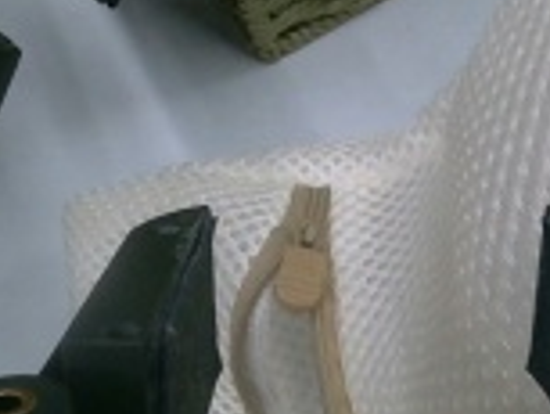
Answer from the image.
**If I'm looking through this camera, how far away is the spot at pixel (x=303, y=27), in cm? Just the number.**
25.9

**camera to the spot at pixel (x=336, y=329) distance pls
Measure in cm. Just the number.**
17.7

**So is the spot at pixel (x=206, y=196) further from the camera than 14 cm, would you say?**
Yes

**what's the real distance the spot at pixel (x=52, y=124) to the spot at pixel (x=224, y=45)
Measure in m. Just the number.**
0.065

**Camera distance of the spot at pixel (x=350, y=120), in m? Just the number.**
0.241

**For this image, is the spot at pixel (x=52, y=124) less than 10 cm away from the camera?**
No

